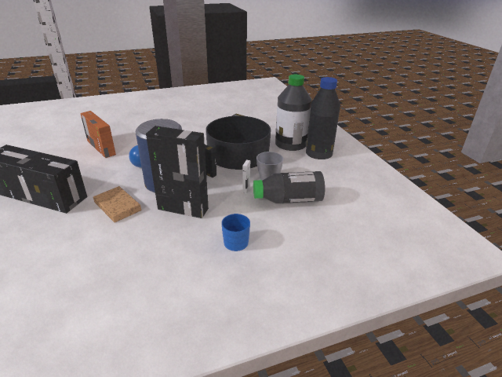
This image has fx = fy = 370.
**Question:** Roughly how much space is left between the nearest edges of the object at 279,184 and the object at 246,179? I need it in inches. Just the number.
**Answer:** 0.5

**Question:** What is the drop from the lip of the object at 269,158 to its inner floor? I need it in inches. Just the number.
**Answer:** 1.6

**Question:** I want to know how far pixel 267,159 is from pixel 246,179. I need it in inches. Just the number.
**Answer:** 3.2

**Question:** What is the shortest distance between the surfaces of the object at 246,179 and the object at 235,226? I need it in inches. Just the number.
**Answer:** 4.1

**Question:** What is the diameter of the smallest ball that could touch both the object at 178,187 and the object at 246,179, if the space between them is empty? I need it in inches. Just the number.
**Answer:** 2.8

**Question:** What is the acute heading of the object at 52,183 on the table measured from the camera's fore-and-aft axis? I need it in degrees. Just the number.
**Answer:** 71

